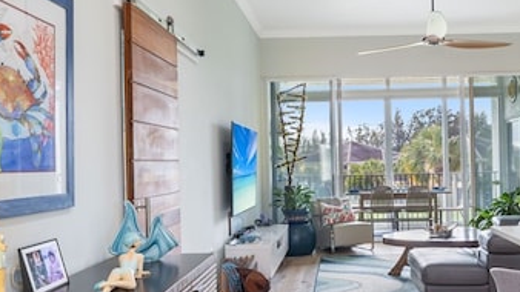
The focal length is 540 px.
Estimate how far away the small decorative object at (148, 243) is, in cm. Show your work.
Edge pixels: (119, 226), (178, 245)
Actual size: about 26.9 cm
Size in pixels = sqrt((178 - 119)^2 + (245 - 226)^2) = 62 px
Depth = focal length * actual size / size in pixels = 540 * 26.9 / 62 = 234.3 cm
